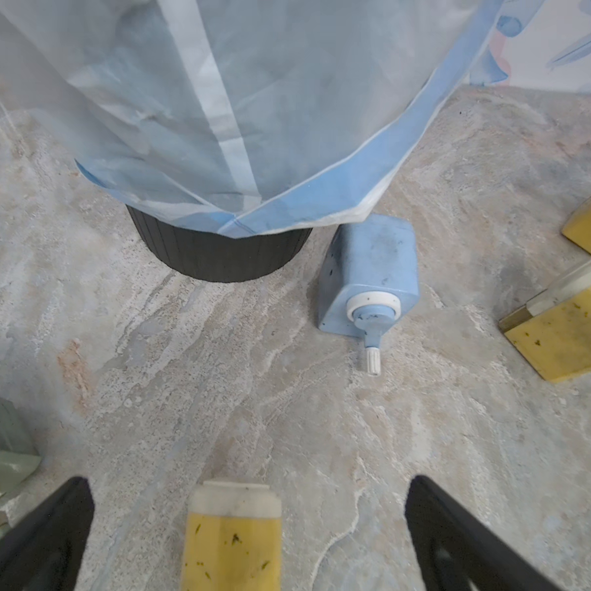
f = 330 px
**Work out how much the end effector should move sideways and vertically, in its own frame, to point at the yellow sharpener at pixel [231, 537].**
0.8 cm to the left, 6.4 cm down

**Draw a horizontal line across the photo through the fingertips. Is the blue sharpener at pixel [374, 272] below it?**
no

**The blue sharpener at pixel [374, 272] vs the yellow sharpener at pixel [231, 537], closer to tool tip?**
the yellow sharpener

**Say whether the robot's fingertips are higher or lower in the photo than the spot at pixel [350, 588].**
higher

